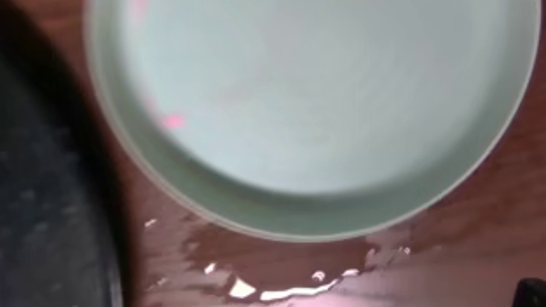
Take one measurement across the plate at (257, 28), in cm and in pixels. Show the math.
Real size ~ 18.8 cm
Edge pixels: (86, 28), (538, 28)
Size in the image = 538 - 86 = 452 px
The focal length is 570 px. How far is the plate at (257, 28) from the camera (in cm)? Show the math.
Depth = focal length * real size / size in the image = 570 * 18.8 / 452 = 23.7 cm
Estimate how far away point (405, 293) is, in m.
0.272
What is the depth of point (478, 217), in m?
0.257
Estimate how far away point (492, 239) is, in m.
0.257
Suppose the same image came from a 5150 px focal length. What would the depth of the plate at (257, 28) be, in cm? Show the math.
Depth = focal length * real size / size in the image = 5150 * 18.8 / 452 = 214.2 cm
